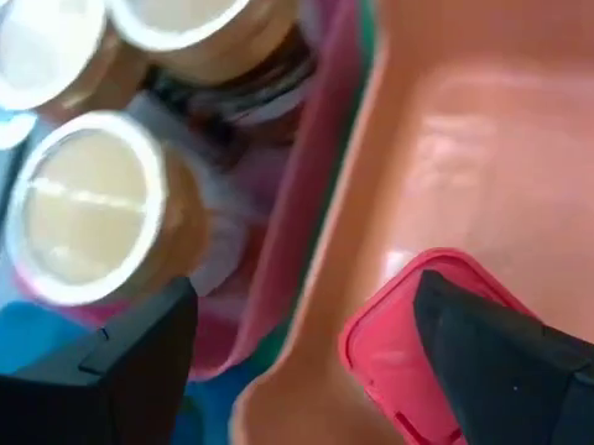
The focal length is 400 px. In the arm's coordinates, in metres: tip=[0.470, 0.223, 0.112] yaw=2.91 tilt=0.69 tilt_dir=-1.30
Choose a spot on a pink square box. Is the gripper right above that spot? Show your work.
Pink square box: pixel (408, 324)
Spot straight below the gripper: (355, 307)
Offset right in the image ~ 0.026 m
Offset up in the image ~ -0.007 m
Image right, in the arm's axes = (cos(yaw), sin(yaw)) = (cos(2.91), sin(2.91)) = (-0.973, 0.230)
Image up, in the arm's axes = (-sin(yaw), cos(yaw)) = (-0.230, -0.973)
Move = offset right * image right + offset up * image up = 0.026 * (-0.973, 0.230) + (-0.007) * (-0.230, -0.973) = (-0.024, 0.013) m
New position = tip + move = (0.470, 0.223) + (-0.024, 0.013) = (0.446, 0.236) m
Distance to move = sqrt((-0.024)**2 + 0.013**2) = 0.027 m
Lined up (within 0.02 m)? 0.027 >= 0.02, so no
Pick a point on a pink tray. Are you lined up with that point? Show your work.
Pink tray: pixel (302, 186)
Spot straight below the gripper: (355, 307)
Offset right in the image ~ -0.008 m
Offset up in the image ~ 0.041 m
Image right, in the arm's axes = (cos(yaw), sin(yaw)) = (cos(2.91), sin(2.91)) = (-0.973, 0.230)
Image up, in the arm's axes = (-sin(yaw), cos(yaw)) = (-0.230, -0.973)
Move = offset right * image right + offset up * image up = -0.008 * (-0.973, 0.230) + 0.041 * (-0.230, -0.973) = (-0.002, -0.042) m
New position = tip + move = (0.470, 0.223) + (-0.002, -0.042) = (0.468, 0.181) m
Distance to move = sqrt((-0.002)**2 + (-0.042)**2) = 0.042 m
Lined up (within 0.02 m)? 0.042 >= 0.02, so no
